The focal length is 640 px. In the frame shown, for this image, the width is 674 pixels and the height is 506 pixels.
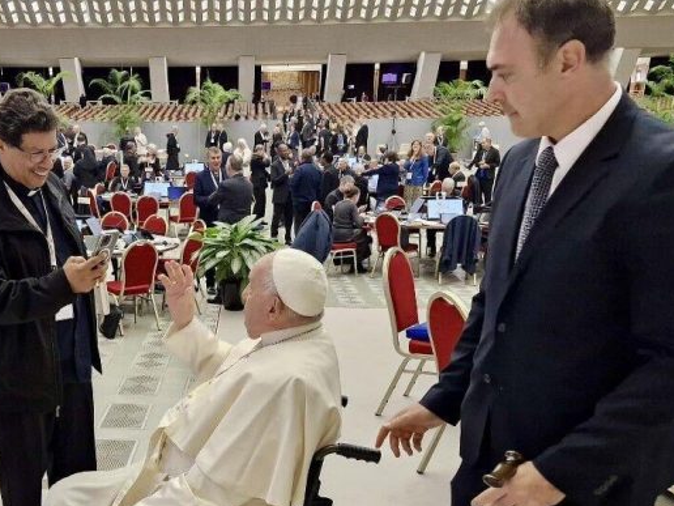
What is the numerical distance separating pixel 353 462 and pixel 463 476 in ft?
7.20

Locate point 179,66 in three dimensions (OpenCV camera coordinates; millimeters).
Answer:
(-7450, -8839, 29531)

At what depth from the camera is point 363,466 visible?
3512 mm

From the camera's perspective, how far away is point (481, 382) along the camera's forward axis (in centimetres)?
136

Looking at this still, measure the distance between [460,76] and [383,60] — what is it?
179 inches

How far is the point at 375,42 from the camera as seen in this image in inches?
1098

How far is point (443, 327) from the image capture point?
3.15 m

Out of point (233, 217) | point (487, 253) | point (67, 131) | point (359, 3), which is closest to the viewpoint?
point (487, 253)

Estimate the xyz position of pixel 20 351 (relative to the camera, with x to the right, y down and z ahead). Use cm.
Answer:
(-104, 32, 202)

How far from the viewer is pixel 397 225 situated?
8.19 m

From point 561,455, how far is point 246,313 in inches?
40.6

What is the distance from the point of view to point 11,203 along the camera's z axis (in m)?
2.01

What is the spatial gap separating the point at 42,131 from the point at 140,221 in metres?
7.77

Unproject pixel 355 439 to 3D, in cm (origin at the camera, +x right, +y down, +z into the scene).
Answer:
(11, 113, 388)

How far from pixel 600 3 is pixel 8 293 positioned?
1738 mm

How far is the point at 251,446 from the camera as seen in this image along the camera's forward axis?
1.69 m

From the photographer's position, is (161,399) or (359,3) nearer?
(161,399)

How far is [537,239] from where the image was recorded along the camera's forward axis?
1.20 metres

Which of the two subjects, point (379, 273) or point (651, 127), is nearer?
point (651, 127)

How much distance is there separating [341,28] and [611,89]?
1087 inches

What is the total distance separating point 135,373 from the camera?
495 cm

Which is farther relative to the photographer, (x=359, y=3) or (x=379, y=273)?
(x=359, y=3)

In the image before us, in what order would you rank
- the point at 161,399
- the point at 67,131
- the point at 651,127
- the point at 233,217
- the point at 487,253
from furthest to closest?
the point at 67,131 → the point at 233,217 → the point at 161,399 → the point at 487,253 → the point at 651,127
